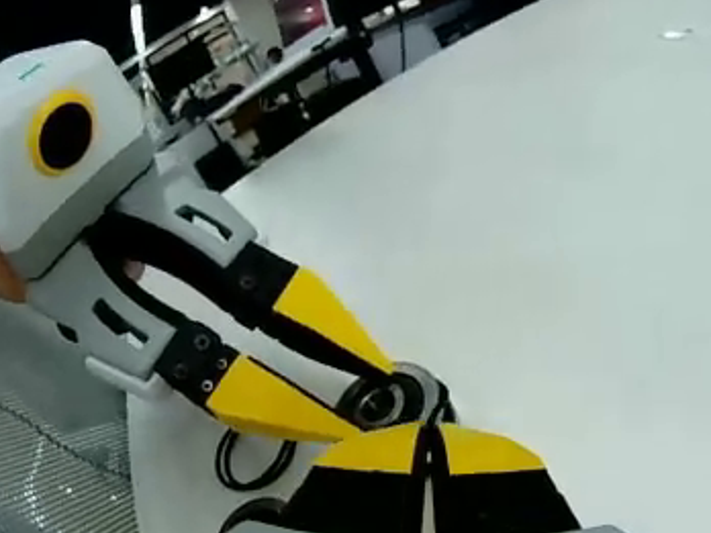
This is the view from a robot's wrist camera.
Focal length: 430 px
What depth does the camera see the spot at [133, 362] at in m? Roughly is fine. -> 0.13 m
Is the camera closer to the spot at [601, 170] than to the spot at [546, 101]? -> yes
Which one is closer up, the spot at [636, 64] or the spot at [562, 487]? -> the spot at [562, 487]
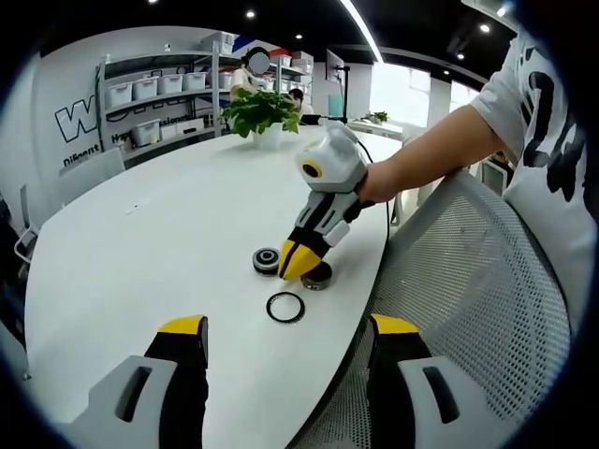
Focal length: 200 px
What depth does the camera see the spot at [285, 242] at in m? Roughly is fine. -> 0.26 m
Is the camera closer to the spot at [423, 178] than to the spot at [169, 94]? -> yes
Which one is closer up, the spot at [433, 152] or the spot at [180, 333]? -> the spot at [180, 333]
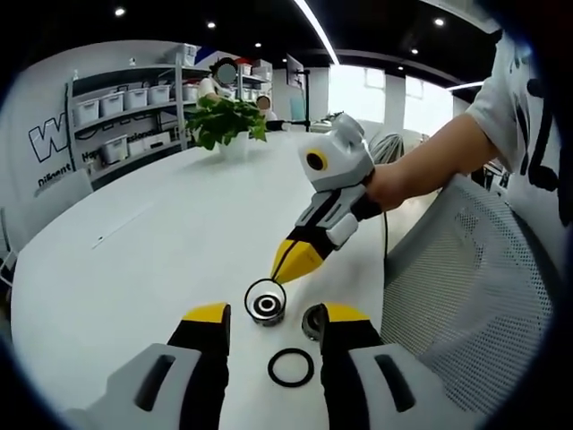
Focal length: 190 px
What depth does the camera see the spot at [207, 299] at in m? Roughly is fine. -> 0.22 m
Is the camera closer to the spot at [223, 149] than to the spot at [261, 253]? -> no
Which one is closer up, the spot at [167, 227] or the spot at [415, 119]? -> the spot at [167, 227]
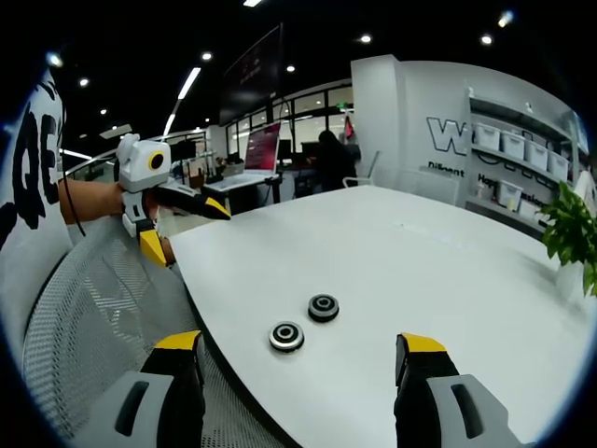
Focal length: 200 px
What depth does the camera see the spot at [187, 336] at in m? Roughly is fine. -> 0.12 m
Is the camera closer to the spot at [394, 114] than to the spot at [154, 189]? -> no
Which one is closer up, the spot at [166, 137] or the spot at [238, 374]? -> the spot at [238, 374]
